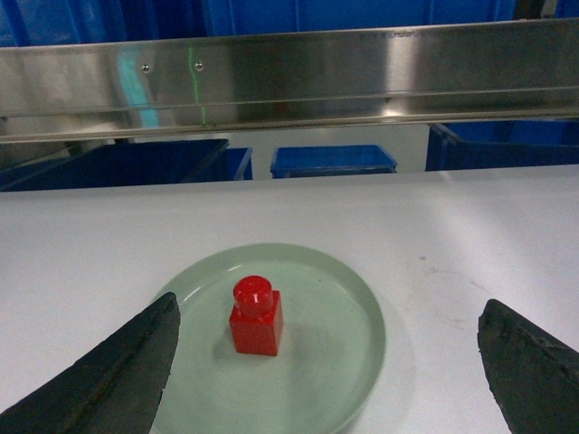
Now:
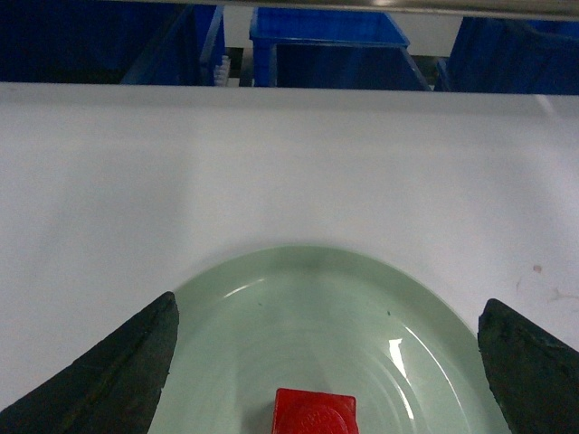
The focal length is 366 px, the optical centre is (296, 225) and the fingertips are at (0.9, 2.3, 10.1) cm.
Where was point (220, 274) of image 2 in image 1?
[218, 259]
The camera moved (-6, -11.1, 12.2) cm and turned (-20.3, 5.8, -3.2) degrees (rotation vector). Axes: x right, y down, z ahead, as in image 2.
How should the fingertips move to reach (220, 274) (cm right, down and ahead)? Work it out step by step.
In image 1: (218, 259)
Lens distortion: small
With the camera's turn undone = (218, 259) rotated by (20.3, -5.8, 3.2) degrees = (176, 120)
Parallax in y = 120 - 274 = -154 px
Pixels from centre = 120 - 225 = -105 px
Depth = (focal length * move down - pixels from centre * move ahead) / parallax = (366 * (-11.1) - (-105) * 12.2) / (-154) = (-4062.6 - (-1281)) / (-154) = -2781.6 / (-154) = 18.1 cm
Right of the camera = (x - centre x) * depth / focal length = (220 - 296) * 18.1 / 366 = -3.8 cm
Down from the camera = (y - centre y) * depth / focal length = (274 - 225) * 18.1 / 366 = 2.4 cm
From the fingertips = (right, down, depth) - fingertips = (-3.8, 2.4, 18.1) - (0.9, 2.3, 10.1) = (-4.7, 0.1, 8.0) cm
Between the fingers? no
